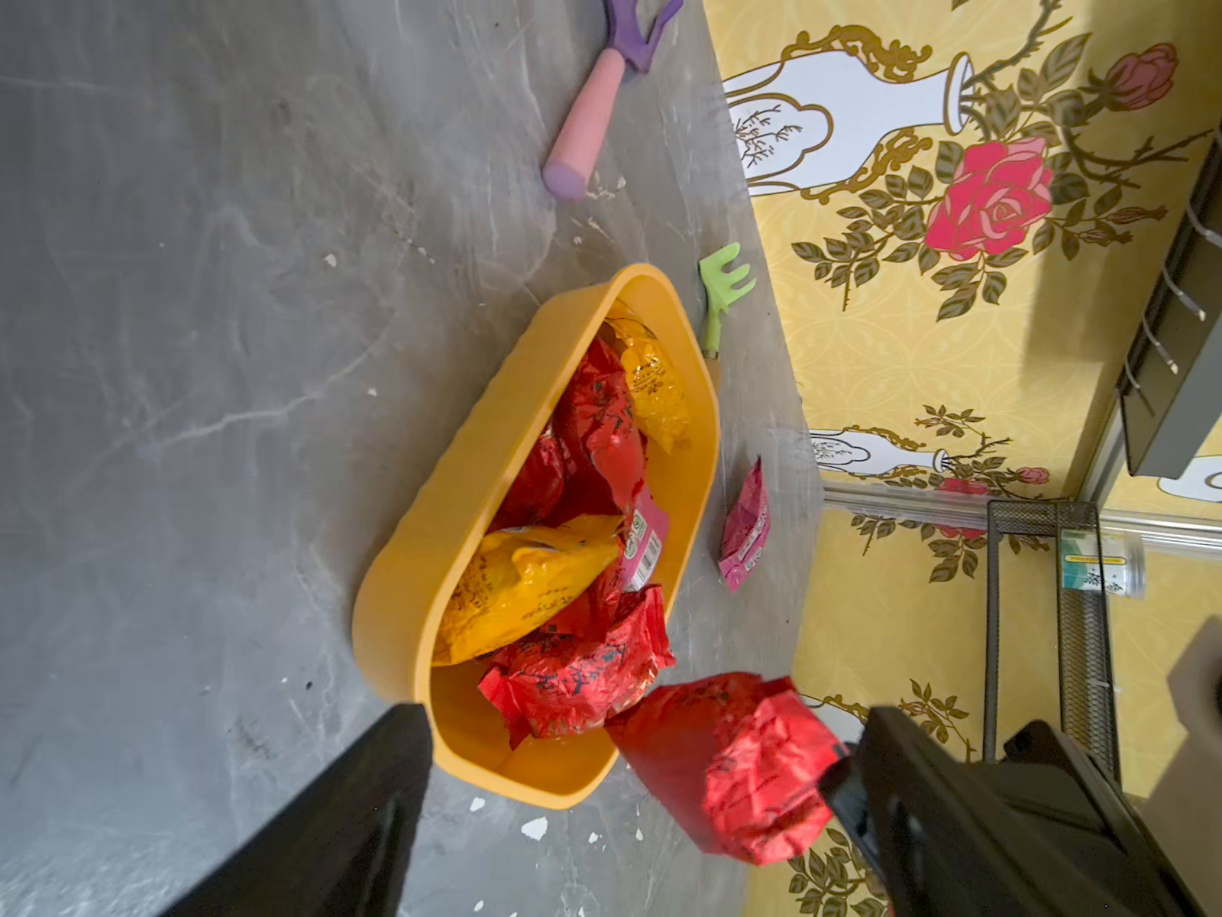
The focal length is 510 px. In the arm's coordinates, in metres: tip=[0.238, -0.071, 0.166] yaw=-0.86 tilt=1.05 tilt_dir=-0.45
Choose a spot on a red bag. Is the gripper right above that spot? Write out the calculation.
Red bag: at (727, 746)
Where the gripper would land: (243, 569)
Offset right in the picture ≈ 0.066 m
Offset up in the picture ≈ -0.045 m
Picture right, in the arm's axes = (cos(yaw), sin(yaw)) = (cos(-0.86), sin(-0.86)) = (0.652, -0.758)
Picture up, in the arm's axes = (-sin(yaw), cos(yaw)) = (0.758, 0.652)
Move = offset right * picture right + offset up * picture up = 0.066 * (0.652, -0.758) + (-0.045) * (0.758, 0.652) = (0.009, -0.079) m
New position = tip + move = (0.238, -0.071) + (0.009, -0.079) = (0.247, -0.150) m
Length of the move = sqrt(0.009^2 + (-0.079)^2) = 0.080 m
Lined up (within 0.02 m)? 0.080 >= 0.02, so no
